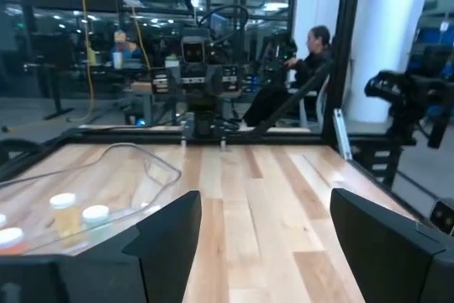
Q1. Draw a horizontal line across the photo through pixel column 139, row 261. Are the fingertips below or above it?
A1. The fingertips appear above pixel column 139, row 261 in the photo.

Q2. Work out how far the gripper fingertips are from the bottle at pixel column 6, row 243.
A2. The bottle at pixel column 6, row 243 is 29.8 cm away.

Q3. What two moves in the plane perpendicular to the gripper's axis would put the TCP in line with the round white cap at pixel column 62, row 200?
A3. The in-plane displacement from the gripper axis to the round white cap at pixel column 62, row 200 amounts to 23.3 cm to the left and 11.5 cm down.

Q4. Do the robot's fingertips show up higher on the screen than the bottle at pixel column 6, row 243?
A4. Yes.

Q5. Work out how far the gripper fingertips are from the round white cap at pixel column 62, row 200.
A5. The round white cap at pixel column 62, row 200 is 32.9 cm away.

